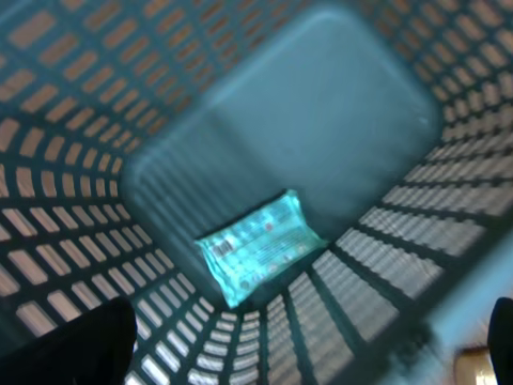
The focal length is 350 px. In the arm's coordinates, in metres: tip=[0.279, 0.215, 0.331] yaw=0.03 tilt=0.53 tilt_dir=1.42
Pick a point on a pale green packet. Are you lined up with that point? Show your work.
Pale green packet: pixel (257, 246)
Spot straight below the gripper: (277, 239)
Gap right in the image ≈ -0.023 m
Gap up in the image ≈ -0.007 m
Image right, in the arm's axes = (cos(yaw), sin(yaw)) = (cos(0.03), sin(0.03)) = (1.000, 0.030)
Image up, in the arm's axes = (-sin(yaw), cos(yaw)) = (-0.030, 1.000)
Move = gap right × image right + gap up × image up = -0.023 × (1.000, 0.030) + (-0.007) × (-0.030, 1.000) = (-0.023, -0.008) m
Goal = tip + move = (0.279, 0.215) + (-0.023, -0.008) = (0.256, 0.207) m
Distance to move = √((-0.023)² + (-0.008)²) = 0.024 m
Lined up (within 0.02 m)? 0.024 ≥ 0.02, so no
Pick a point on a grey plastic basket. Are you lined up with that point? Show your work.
Grey plastic basket: pixel (435, 112)
Spot straight below the gripper: (277, 239)
Gap right in the image ≈ 0.189 m
Gap up in the image ≈ 0.154 m
Image right, in the arm's axes = (cos(yaw), sin(yaw)) = (cos(0.03), sin(0.03)) = (1.000, 0.030)
Image up, in the arm's axes = (-sin(yaw), cos(yaw)) = (-0.030, 1.000)
Move = gap right × image right + gap up × image up = 0.189 × (1.000, 0.030) + 0.154 × (-0.030, 1.000) = (0.184, 0.160) m
Goal = tip + move = (0.279, 0.215) + (0.184, 0.160) = (0.463, 0.375) m
Distance to move = √(0.184² + 0.160²) = 0.244 m
Lined up (within 0.02 m)? 0.244 ≥ 0.02, so no
